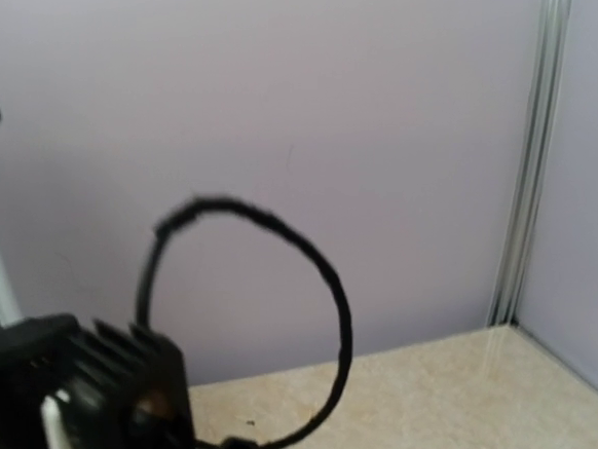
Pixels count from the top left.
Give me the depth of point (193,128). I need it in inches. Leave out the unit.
23.8
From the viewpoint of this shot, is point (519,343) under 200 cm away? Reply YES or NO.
YES
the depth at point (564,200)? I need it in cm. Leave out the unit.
76.7
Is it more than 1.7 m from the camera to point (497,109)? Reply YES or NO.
NO
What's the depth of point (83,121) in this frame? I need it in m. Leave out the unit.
0.556
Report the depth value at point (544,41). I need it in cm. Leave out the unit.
73.6
